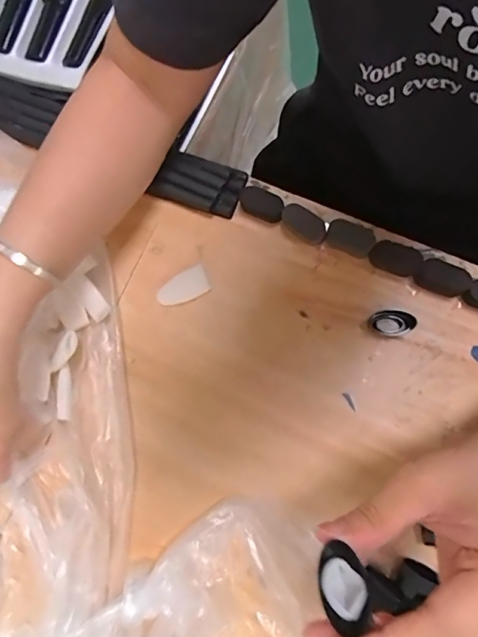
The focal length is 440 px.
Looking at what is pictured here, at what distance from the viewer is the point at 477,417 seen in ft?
1.053

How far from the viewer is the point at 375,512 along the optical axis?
0.195 meters

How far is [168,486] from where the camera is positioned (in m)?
0.330

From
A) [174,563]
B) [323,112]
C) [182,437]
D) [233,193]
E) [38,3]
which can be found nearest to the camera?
[174,563]

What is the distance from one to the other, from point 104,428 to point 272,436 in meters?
0.130

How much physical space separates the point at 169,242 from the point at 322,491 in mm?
231

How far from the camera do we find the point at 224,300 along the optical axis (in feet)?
1.155

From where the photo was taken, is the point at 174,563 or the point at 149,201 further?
the point at 149,201

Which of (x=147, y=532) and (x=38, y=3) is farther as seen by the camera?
(x=38, y=3)

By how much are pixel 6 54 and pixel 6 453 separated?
0.400m

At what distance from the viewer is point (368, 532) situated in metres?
0.191

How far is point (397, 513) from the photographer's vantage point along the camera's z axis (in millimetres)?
193

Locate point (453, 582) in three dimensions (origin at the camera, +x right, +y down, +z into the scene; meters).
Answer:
(0.082, 0.102, 0.168)

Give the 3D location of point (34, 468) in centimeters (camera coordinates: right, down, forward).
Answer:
(-15.8, 11.6, 33.7)

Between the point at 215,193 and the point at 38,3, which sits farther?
the point at 38,3

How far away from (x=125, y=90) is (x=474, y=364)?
12.60 inches

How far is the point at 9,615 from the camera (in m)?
0.329

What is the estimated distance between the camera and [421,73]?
26.8cm

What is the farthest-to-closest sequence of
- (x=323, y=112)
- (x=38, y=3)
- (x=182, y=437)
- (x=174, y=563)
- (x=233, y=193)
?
(x=38, y=3)
(x=323, y=112)
(x=233, y=193)
(x=182, y=437)
(x=174, y=563)

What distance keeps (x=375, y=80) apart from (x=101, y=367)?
0.282 metres

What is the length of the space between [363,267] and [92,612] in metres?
0.316

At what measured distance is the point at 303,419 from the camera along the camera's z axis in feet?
1.090

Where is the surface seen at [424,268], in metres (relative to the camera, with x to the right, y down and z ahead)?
(0.140, -0.038, 0.329)
